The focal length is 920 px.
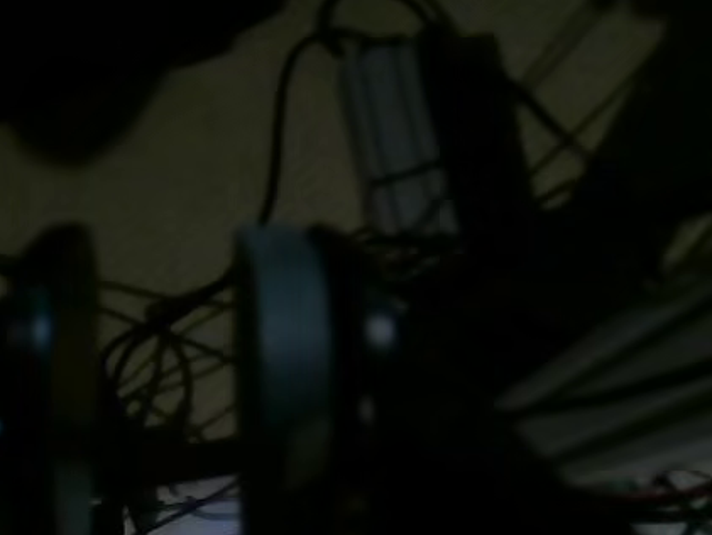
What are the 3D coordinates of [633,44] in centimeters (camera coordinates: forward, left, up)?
(52.8, -14.1, 11.6)

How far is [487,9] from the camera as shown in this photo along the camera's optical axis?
52.7 centimetres

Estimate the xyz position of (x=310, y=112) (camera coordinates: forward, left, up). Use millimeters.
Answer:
(524, 29, 86)

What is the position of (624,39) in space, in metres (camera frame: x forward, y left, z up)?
(0.528, -0.136, 0.119)

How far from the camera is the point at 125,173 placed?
0.508 m

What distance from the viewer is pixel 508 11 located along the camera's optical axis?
0.527 metres

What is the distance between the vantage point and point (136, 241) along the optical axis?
50.1 cm

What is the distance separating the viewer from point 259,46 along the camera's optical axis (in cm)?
52.9

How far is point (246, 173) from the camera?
1.691ft

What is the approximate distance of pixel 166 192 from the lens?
0.509 m

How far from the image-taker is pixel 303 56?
531 mm

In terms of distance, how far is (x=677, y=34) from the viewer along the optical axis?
0.532 meters
